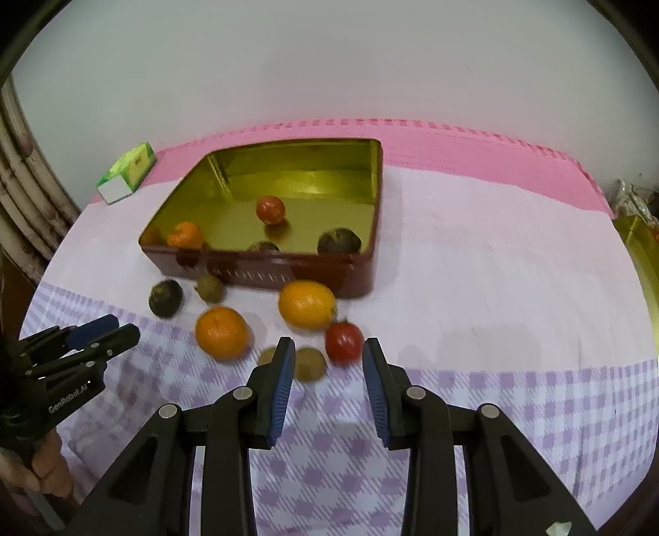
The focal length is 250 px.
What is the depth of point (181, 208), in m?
0.270
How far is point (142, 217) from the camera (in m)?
0.324
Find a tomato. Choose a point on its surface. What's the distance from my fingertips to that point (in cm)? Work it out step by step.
Where the fingertips would meet: at (328, 349), depth ≈ 12.9 cm
Tomato: at (344, 342), depth ≈ 15.9 cm
Forward = object depth - fingertip depth = 15.9 - 12.9 = 3.0 cm
Right of the fingertips ≈ 1.0 cm
Down from the fingertips ≈ 0.4 cm
Straight-line distance = √(forward² + right² + down²) = √(3.0² + 1.0² + 0.4²) = 3.2 cm
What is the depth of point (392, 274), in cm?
20.7
